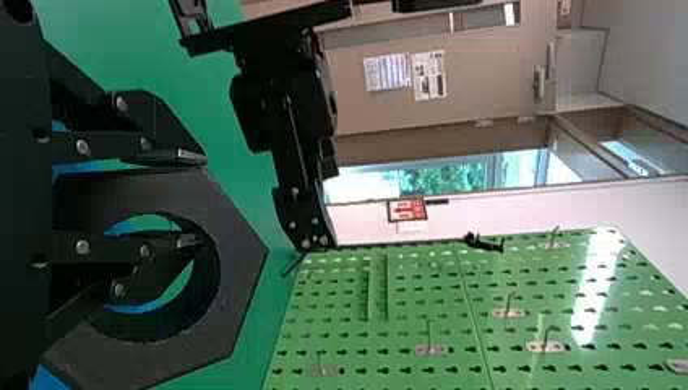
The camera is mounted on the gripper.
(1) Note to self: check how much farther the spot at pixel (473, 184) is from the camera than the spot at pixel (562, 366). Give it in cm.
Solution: 331 cm
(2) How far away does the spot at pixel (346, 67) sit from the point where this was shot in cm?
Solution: 242 cm
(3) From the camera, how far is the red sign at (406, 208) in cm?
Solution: 160 cm
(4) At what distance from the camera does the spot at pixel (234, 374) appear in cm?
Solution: 67 cm
